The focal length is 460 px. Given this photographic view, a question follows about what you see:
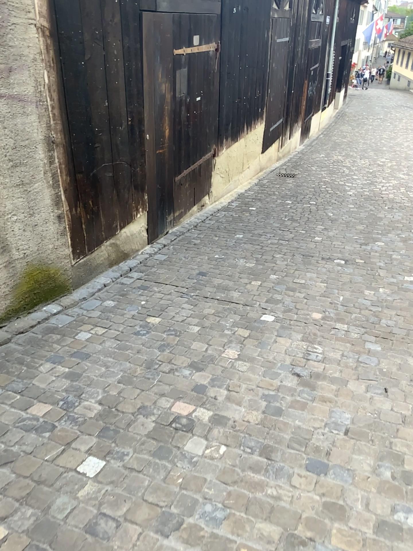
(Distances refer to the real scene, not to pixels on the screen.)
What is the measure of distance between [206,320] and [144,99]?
219 centimetres

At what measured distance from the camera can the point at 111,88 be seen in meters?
3.60

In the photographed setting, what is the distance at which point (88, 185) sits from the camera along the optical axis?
3521mm

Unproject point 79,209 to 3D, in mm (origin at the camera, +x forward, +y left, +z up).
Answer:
(3451, 948, 456)

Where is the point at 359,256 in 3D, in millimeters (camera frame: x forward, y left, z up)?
(4645, -1555, 135)

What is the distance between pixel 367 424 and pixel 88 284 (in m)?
2.44

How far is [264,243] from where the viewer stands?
4938mm

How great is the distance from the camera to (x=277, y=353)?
2.86 meters

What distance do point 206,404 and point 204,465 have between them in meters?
0.43

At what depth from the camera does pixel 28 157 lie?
288 cm

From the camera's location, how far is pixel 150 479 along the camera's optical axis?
6.10 ft

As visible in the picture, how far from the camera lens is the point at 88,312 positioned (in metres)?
3.33

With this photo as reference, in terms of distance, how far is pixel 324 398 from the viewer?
2.42 metres

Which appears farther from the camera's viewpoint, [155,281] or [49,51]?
[155,281]

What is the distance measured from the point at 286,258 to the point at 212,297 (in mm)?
1203

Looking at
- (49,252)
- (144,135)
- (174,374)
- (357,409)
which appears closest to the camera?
(357,409)

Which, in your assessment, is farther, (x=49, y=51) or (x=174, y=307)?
(x=174, y=307)

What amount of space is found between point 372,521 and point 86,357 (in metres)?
1.74

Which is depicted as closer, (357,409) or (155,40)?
(357,409)

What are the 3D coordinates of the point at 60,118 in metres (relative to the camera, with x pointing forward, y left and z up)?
(3.06, 0.97, 1.01)

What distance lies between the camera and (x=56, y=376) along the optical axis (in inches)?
100

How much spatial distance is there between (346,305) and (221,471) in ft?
6.63

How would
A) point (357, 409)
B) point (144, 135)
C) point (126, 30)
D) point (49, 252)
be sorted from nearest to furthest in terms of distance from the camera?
1. point (357, 409)
2. point (49, 252)
3. point (126, 30)
4. point (144, 135)
